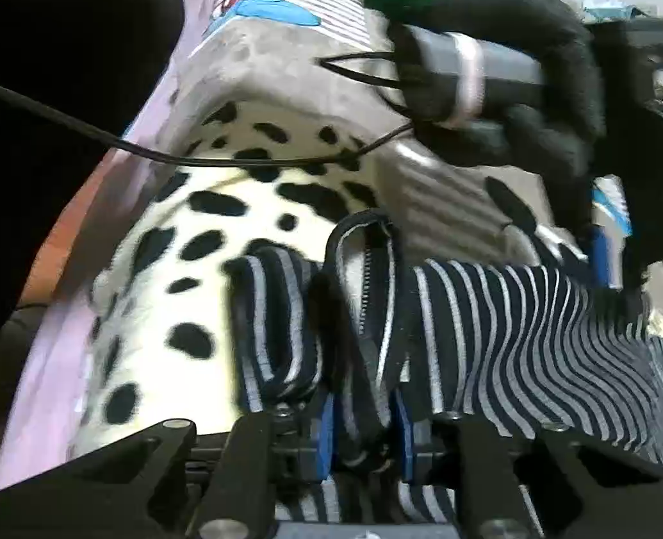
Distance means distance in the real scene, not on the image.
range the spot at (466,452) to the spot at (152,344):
0.13 meters
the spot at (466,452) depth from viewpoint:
0.08 meters
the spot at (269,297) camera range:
0.18 meters
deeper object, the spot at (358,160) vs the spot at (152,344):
the spot at (358,160)
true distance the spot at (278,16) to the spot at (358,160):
0.22 meters
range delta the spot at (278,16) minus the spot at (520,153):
0.21 meters
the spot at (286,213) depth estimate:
0.24 meters
